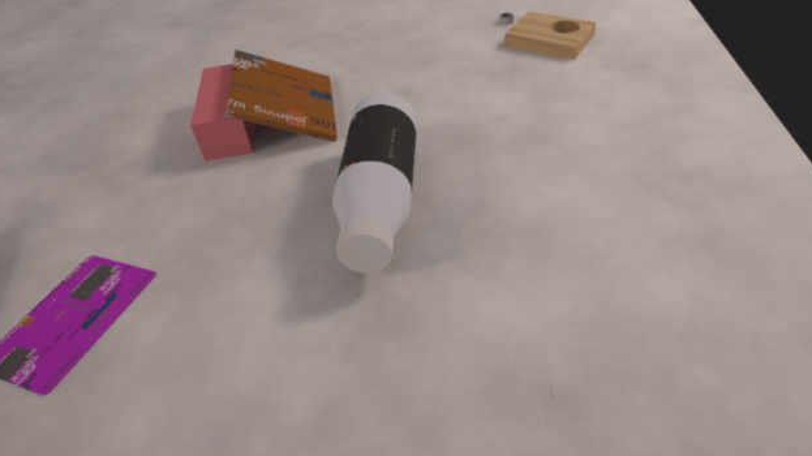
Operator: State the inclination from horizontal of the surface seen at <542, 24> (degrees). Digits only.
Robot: 1
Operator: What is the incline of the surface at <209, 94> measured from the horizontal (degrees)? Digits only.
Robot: 0
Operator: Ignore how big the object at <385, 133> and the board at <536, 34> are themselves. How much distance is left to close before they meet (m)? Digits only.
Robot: 0.165
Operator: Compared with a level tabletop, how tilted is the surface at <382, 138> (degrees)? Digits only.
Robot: 15
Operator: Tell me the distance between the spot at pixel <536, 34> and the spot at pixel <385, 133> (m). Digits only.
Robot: 0.226
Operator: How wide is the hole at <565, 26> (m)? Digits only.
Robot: 0.026
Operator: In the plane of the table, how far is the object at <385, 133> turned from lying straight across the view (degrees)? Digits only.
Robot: 87
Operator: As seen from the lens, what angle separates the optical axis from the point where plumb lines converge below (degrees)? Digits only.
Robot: 47
